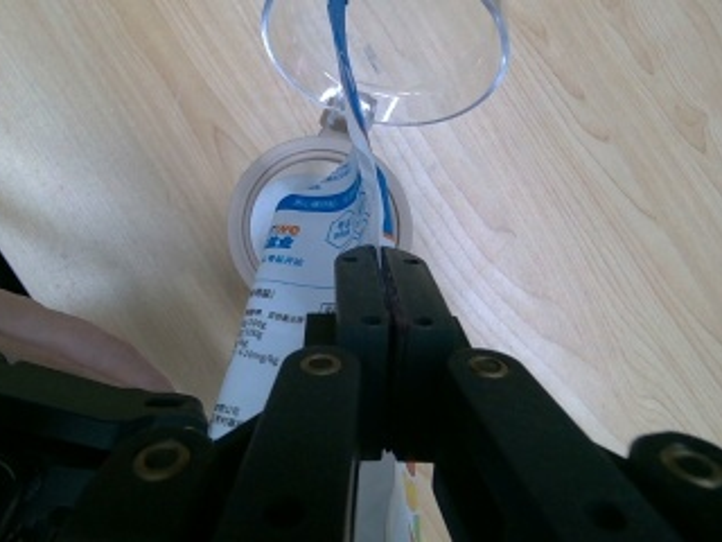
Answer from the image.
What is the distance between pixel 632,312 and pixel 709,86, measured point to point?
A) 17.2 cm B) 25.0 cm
A) 17.2 cm

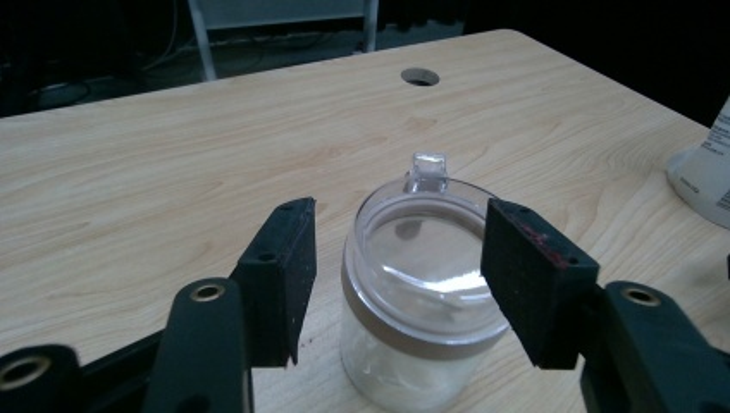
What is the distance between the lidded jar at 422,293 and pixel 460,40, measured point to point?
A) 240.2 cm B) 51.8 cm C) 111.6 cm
B) 51.8 cm

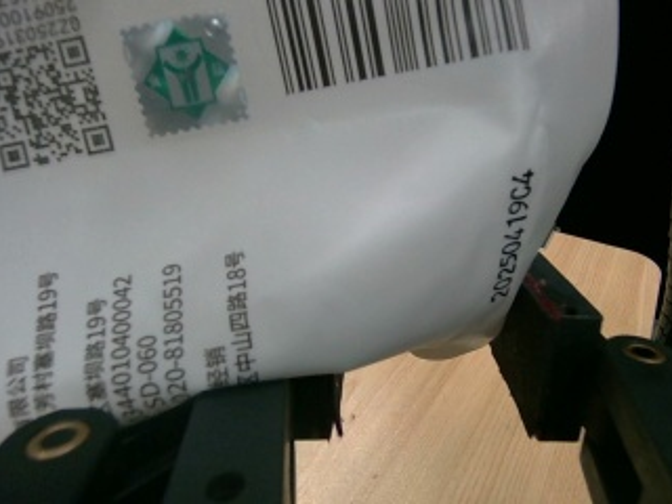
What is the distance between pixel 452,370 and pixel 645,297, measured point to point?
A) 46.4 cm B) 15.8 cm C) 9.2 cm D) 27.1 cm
B) 15.8 cm

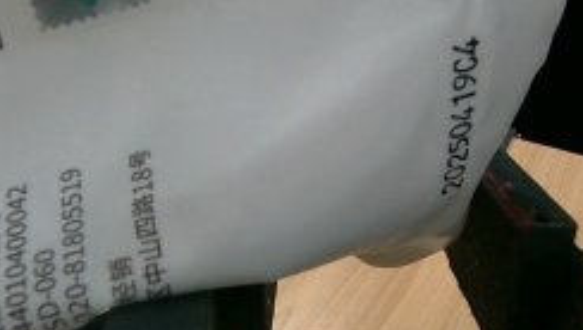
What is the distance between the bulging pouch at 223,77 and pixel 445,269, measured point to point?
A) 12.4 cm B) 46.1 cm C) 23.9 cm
C) 23.9 cm

